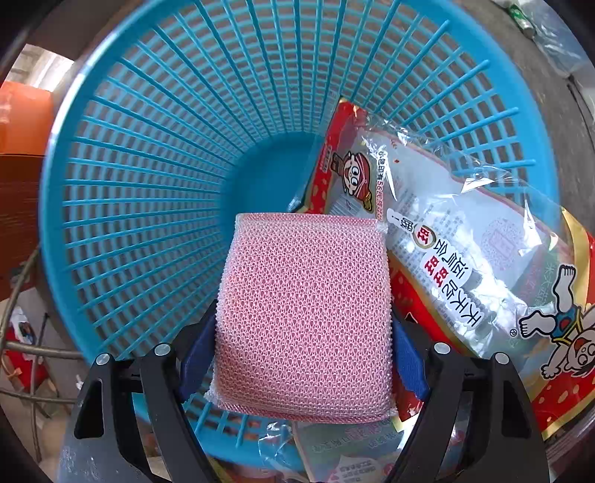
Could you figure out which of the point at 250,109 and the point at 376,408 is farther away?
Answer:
The point at 250,109.
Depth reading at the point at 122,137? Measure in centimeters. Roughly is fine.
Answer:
10 cm.
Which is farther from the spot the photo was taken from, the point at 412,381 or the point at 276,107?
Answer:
The point at 276,107.
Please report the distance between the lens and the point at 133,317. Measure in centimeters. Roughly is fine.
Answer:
11 cm.
